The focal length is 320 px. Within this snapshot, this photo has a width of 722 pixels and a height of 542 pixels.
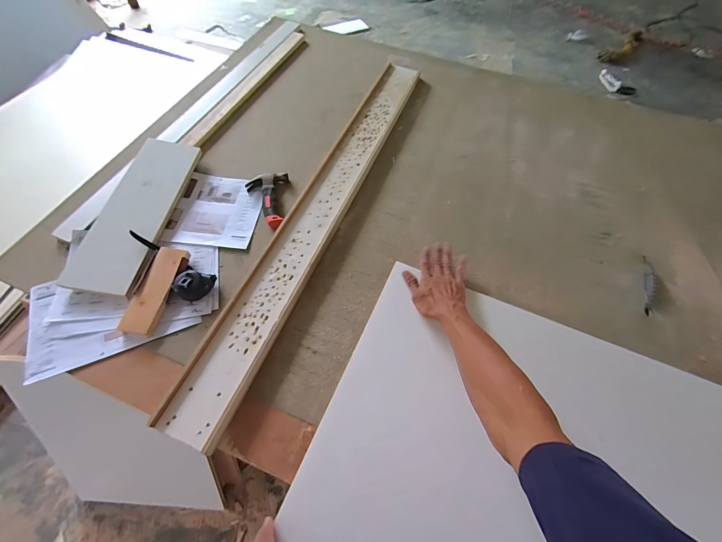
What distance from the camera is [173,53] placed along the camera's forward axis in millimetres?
2148

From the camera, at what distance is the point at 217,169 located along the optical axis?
0.813 metres

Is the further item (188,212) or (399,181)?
(399,181)

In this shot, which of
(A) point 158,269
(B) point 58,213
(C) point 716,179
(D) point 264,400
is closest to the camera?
(D) point 264,400

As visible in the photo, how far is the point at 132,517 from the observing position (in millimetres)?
1104

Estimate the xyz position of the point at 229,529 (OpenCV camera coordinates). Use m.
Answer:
(-0.449, 0.883, 1.095)

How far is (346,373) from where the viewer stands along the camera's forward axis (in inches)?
22.35

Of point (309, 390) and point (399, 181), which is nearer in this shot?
point (309, 390)

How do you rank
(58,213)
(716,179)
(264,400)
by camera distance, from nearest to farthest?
1. (264,400)
2. (58,213)
3. (716,179)

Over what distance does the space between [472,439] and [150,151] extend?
933 mm

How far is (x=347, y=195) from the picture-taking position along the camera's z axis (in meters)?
0.782

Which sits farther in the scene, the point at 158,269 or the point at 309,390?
the point at 158,269

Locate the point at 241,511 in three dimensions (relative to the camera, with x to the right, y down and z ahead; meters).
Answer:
(-0.413, 0.831, 1.108)

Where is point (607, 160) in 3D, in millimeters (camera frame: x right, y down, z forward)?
(668, -300, 870)

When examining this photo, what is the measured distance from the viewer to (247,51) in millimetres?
1075

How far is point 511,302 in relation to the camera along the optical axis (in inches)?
26.34

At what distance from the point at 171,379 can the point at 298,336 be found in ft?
0.776

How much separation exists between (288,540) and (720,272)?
100.7 cm

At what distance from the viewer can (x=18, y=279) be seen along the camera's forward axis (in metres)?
0.689

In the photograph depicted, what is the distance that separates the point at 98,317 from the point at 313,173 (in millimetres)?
552

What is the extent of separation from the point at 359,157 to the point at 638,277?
0.702 metres

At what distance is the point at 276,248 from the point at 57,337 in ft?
1.413

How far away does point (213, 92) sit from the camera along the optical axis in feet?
3.136
